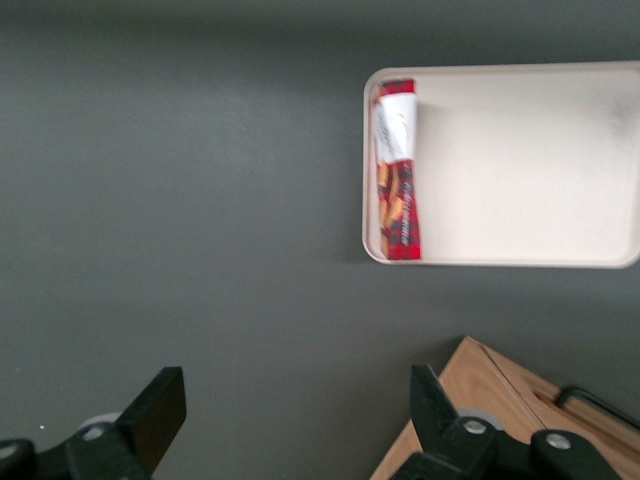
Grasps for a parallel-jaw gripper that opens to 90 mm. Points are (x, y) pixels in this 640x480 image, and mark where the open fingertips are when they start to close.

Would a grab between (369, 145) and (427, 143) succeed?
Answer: Yes

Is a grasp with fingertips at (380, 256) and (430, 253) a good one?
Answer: No

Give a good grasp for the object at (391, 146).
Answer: [[374, 174], [420, 171]]

